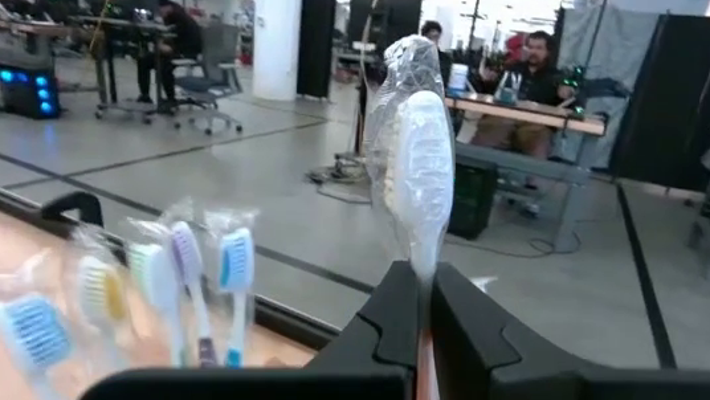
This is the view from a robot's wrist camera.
I need the depth offset of pixel (280, 43) relative to the wrapped toothbrush at (411, 166), please. Answer in a sentence.
It's 5.94 m farther away.

I need the depth offset of pixel (126, 171) relative to pixel (469, 220), please. Answer in a sentence.
It's 0.48 m farther away.

I need the depth offset of pixel (260, 224) relative to pixel (439, 166), please. Answer in a sentence.
It's 2.63 m farther away.

I need the depth offset of pixel (615, 162) relative to pixel (78, 334), please. Answer in a sentence.
It's 4.20 m farther away.

Tell me how far it is between the wrapped toothbrush at (411, 166) and pixel (615, 162). Tell me briefly.
Roughly 5.10 m in a straight line.

What's the length of the vector from pixel (280, 43) to pixel (78, 334)? Tell me briefly.
About 6.34 m apart.

